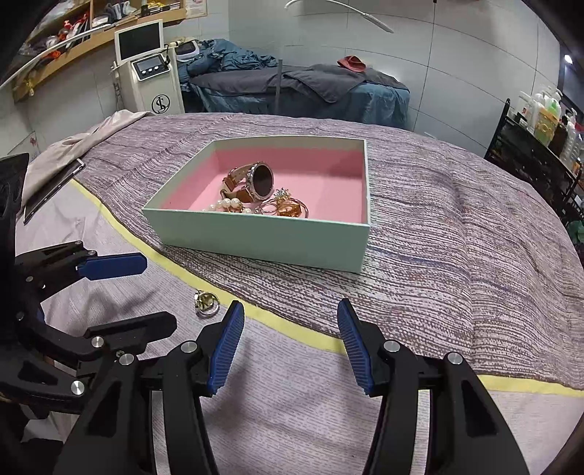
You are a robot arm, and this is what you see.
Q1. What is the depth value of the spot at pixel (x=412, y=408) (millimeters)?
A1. 45 millimeters.

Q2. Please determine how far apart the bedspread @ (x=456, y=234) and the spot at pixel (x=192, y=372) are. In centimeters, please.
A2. 23.3 centimeters.

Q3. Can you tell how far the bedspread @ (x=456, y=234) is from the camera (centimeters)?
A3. 17.7 centimeters.

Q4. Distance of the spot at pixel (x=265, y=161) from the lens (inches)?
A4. 10.7 inches.

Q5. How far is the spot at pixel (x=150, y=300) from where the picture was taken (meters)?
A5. 0.161 meters.

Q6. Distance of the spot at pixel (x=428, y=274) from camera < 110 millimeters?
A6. No.

